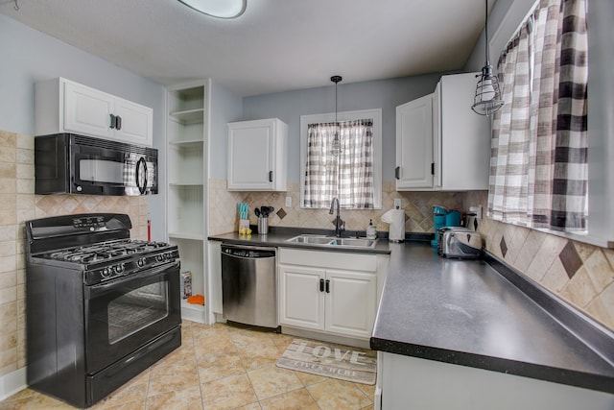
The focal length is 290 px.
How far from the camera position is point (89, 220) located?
2.33 meters

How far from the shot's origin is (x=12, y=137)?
193 centimetres

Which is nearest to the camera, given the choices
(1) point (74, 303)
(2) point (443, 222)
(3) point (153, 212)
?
(1) point (74, 303)

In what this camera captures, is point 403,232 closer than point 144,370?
No

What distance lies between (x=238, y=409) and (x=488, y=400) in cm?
154

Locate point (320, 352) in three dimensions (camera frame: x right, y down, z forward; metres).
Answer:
(0.12, 1.26, 2.45)

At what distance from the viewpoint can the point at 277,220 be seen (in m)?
3.37

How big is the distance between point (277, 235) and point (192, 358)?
4.51 feet

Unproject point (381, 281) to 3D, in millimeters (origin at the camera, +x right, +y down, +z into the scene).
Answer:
(601, 620, 2314)

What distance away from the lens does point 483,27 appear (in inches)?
78.5

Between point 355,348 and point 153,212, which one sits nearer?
point 355,348

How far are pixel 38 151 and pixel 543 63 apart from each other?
116 inches

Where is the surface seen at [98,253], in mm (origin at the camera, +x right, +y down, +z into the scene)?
(-1473, 339, 2021)

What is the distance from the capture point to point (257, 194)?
346 cm

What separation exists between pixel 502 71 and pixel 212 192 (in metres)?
2.59

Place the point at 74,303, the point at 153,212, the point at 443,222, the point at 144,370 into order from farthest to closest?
the point at 153,212 → the point at 443,222 → the point at 144,370 → the point at 74,303

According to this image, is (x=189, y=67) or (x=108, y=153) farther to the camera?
(x=189, y=67)

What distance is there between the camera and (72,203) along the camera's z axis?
2258 mm

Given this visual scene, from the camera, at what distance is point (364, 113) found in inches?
118

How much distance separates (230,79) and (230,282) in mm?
2073

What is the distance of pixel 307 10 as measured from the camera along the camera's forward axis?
1.81 meters

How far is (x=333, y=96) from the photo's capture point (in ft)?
10.3

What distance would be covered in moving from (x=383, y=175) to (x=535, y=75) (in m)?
1.79
